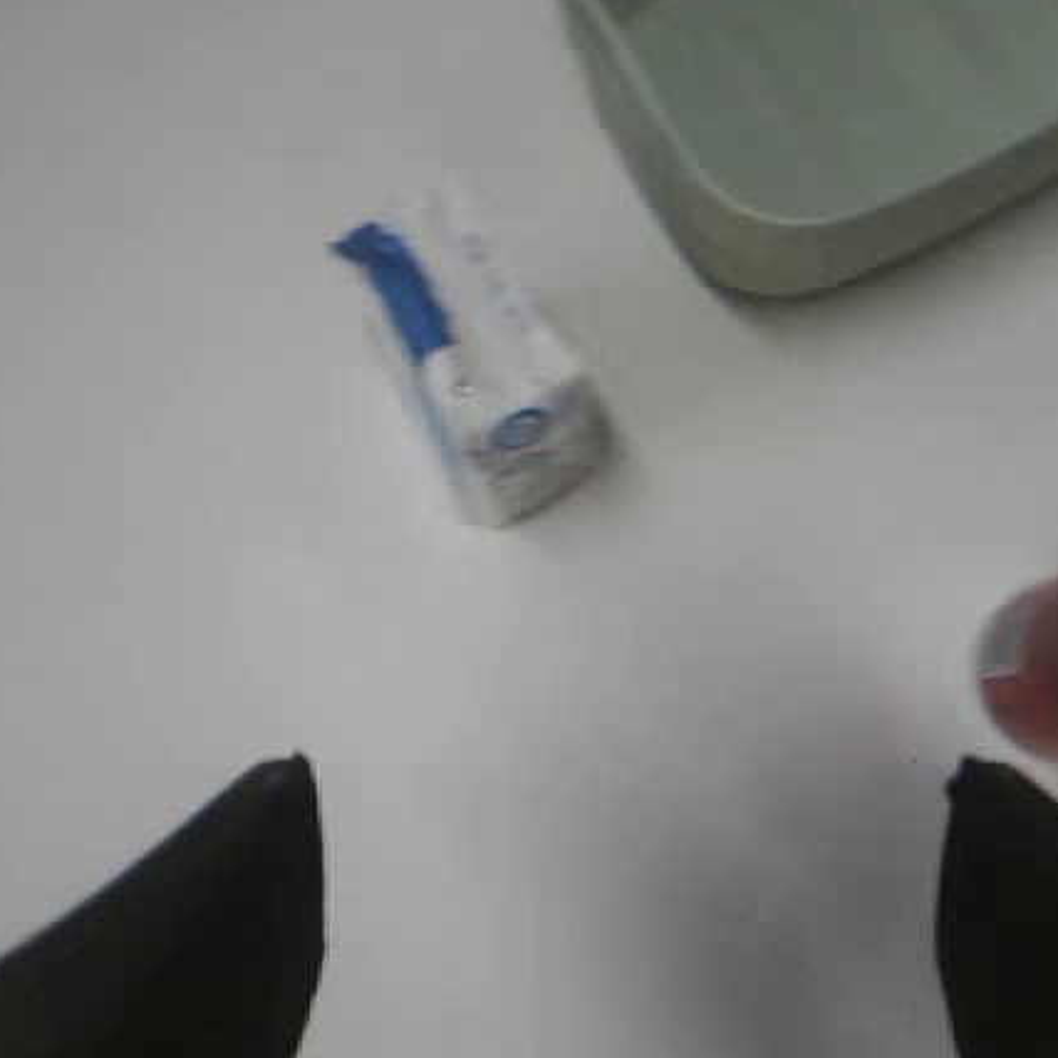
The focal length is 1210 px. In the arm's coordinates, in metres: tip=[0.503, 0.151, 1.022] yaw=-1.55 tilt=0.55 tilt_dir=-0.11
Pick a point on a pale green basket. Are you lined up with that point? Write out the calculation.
Pale green basket: pixel (811, 125)
Spot straight below the gripper: (547, 790)
Offset right in the picture ≈ 0.084 m
Offset up in the picture ≈ 0.221 m
Picture right, in the arm's axes = (cos(yaw), sin(yaw)) = (cos(-1.55), sin(-1.55)) = (0.021, -1.000)
Picture up, in the arm's axes = (-sin(yaw), cos(yaw)) = (1.000, 0.021)
Move = offset right × picture right + offset up × picture up = 0.084 × (0.021, -1.000) + 0.221 × (1.000, 0.021) = (0.223, -0.079) m
Goal = tip + move = (0.503, 0.151) + (0.223, -0.079) = (0.726, 0.072) m
Distance to move = √(0.223² + (-0.079)²) = 0.237 m
Lined up (within 0.02 m)? 0.237 ≥ 0.02, so no
